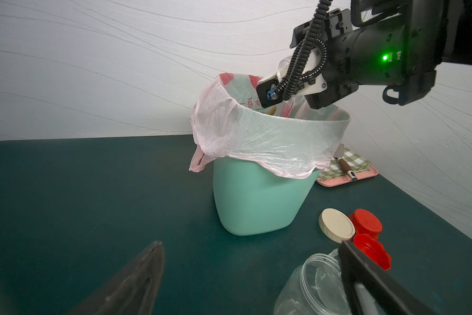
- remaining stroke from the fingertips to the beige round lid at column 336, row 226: 23.6 cm
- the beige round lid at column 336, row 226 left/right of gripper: Right
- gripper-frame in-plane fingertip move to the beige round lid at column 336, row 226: Right by 20.3 cm, then down by 24.3 cm
